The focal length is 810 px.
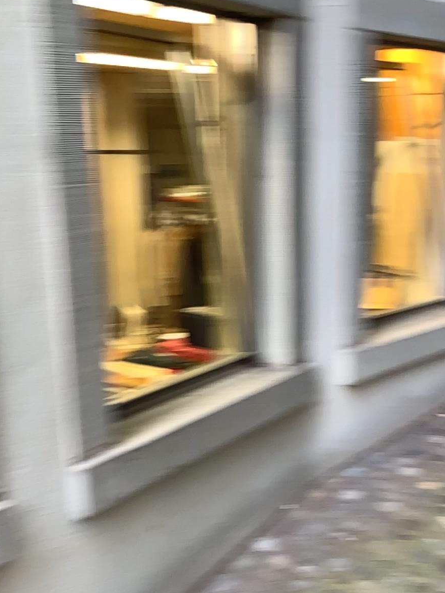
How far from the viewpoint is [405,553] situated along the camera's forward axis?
2547 millimetres

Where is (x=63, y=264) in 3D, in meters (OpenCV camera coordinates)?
(-0.39, -0.08, 2.00)

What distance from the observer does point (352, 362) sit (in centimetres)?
335

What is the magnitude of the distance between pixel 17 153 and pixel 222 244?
3.53 ft

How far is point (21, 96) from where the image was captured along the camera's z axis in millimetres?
1860

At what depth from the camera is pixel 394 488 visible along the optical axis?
298cm

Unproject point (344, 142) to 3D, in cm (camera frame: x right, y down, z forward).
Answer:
(48, -60, 320)

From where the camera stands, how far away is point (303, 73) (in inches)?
115

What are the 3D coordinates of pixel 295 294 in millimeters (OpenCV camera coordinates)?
(273, -7, 3046)

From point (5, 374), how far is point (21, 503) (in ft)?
1.06

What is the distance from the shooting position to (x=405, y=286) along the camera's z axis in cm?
402

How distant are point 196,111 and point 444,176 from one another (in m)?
1.52

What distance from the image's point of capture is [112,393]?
249cm

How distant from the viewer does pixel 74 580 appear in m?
2.10

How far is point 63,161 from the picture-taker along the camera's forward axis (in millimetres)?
1975

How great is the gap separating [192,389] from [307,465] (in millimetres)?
753

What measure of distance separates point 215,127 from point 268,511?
1359 millimetres

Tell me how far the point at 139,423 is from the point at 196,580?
1.86ft
